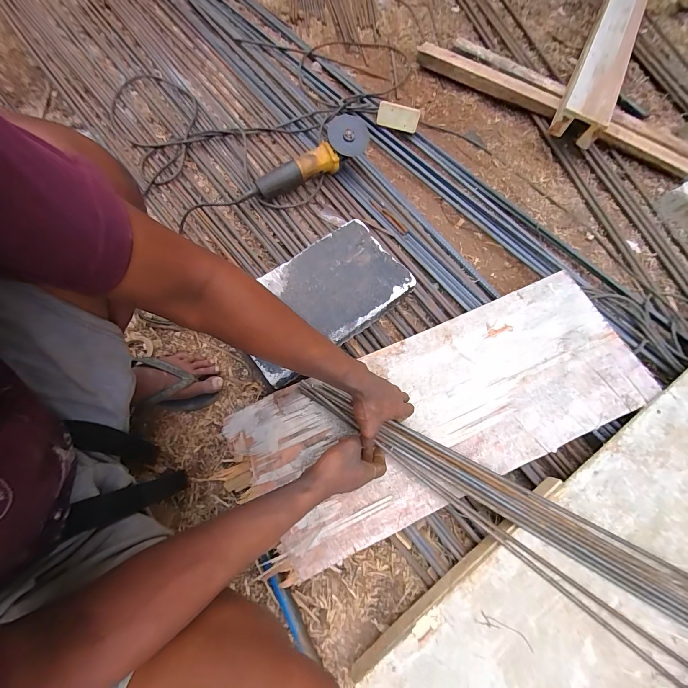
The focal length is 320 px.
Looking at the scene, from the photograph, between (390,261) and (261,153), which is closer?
(390,261)

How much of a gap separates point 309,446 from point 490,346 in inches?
16.09

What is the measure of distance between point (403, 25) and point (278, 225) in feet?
3.165

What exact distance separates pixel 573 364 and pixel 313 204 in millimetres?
676

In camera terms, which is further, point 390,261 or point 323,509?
point 390,261

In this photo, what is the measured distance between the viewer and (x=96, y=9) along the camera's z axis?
3.220ft

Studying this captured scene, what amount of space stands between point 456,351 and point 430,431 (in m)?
0.172

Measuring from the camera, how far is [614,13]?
100.3 centimetres

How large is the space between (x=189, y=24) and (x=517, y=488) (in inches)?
59.51

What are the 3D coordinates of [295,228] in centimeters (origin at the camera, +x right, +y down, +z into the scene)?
(-11.7, -28.1, 77.8)

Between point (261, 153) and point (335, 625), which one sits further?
point (261, 153)

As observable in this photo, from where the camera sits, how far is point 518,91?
97.1cm

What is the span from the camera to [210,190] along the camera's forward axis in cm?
81.2

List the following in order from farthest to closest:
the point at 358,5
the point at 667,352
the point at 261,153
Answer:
the point at 358,5 > the point at 261,153 > the point at 667,352

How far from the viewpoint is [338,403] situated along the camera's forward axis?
0.589 metres

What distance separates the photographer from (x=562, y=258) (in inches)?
31.41

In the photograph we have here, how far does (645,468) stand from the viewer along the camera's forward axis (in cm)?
56.6

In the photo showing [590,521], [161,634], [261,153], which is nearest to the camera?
[161,634]

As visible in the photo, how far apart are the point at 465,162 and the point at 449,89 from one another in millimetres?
303

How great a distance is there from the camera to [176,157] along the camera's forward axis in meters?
0.824

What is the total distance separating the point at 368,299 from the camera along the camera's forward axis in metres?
0.633

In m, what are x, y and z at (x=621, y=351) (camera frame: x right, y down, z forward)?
(0.552, 0.015, 0.638)

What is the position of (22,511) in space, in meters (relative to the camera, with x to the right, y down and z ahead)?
(-0.245, 0.128, 0.251)
